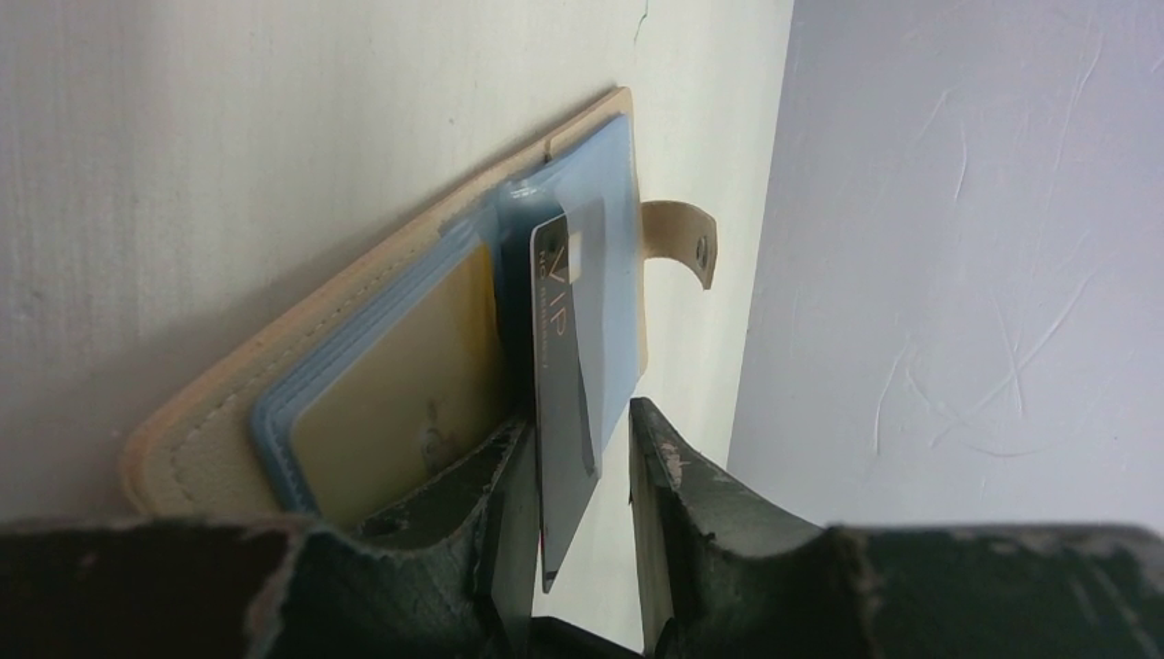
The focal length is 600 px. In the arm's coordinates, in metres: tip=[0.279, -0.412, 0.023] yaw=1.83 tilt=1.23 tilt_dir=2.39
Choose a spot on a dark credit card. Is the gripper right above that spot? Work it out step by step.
Dark credit card: at (566, 343)
Going straight down, the gripper lands at: (576, 404)
Offset right in the image ~ -0.004 m
Offset up in the image ~ 0.018 m
Image right, in the arm's axes = (cos(yaw), sin(yaw)) = (cos(1.83), sin(1.83)) = (-0.256, 0.967)
Image up, in the arm's axes = (-sin(yaw), cos(yaw)) = (-0.967, -0.256)
Move = offset right * image right + offset up * image up = -0.004 * (-0.256, 0.967) + 0.018 * (-0.967, -0.256) = (-0.016, -0.008) m
Goal = tip + move = (0.279, -0.412) + (-0.016, -0.008) = (0.263, -0.420) m
Distance to move = sqrt((-0.016)**2 + (-0.008)**2) = 0.018 m
Lined up (within 0.02 m)? 0.018 < 0.02, so yes
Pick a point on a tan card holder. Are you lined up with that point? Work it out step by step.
Tan card holder: at (206, 426)
Going straight down, the gripper lands at: (576, 404)
Offset right in the image ~ -0.081 m
Offset up in the image ~ 0.033 m, after correcting for the viewing angle (in raw pixels, the point is below the landing spot)
Image right, in the arm's axes = (cos(yaw), sin(yaw)) = (cos(1.83), sin(1.83)) = (-0.256, 0.967)
Image up, in the arm's axes = (-sin(yaw), cos(yaw)) = (-0.967, -0.256)
Move = offset right * image right + offset up * image up = -0.081 * (-0.256, 0.967) + 0.033 * (-0.967, -0.256) = (-0.011, -0.087) m
Goal = tip + move = (0.279, -0.412) + (-0.011, -0.087) = (0.268, -0.499) m
Distance to move = sqrt((-0.011)**2 + (-0.087)**2) = 0.088 m
Lined up (within 0.02 m)? 0.088 >= 0.02, so no
